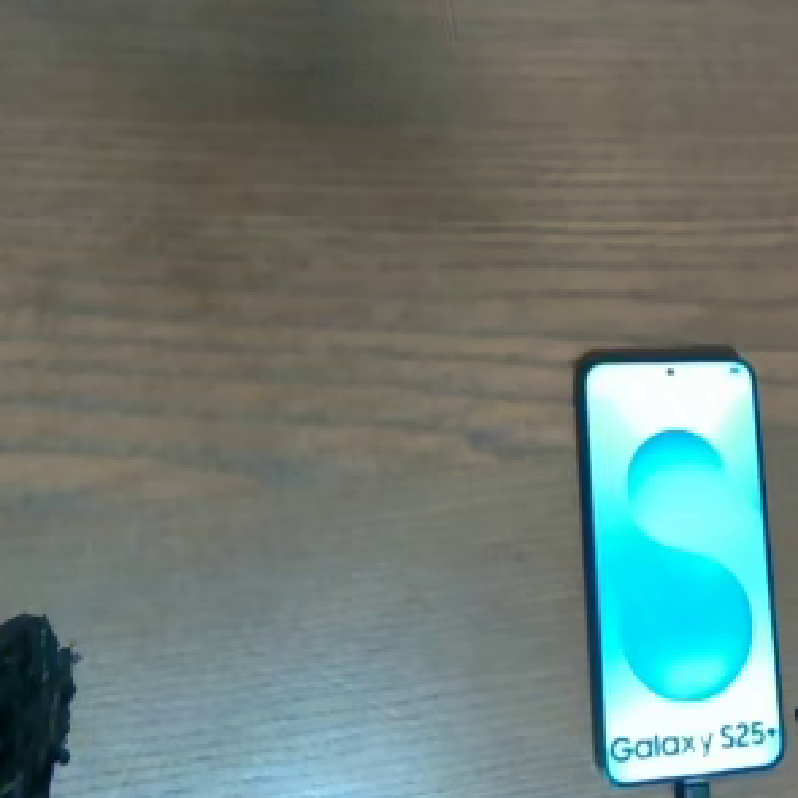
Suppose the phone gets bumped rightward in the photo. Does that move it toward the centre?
No.

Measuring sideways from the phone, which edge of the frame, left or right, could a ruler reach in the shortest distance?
Right.

